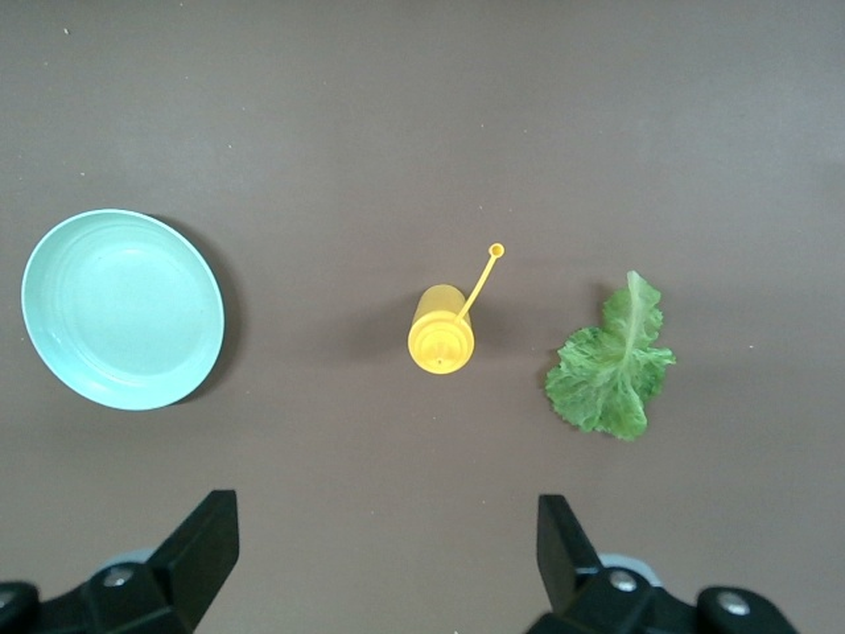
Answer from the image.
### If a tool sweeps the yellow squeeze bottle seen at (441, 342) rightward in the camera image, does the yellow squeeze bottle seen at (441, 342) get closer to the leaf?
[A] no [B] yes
[B]

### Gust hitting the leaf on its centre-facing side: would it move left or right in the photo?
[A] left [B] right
[B]

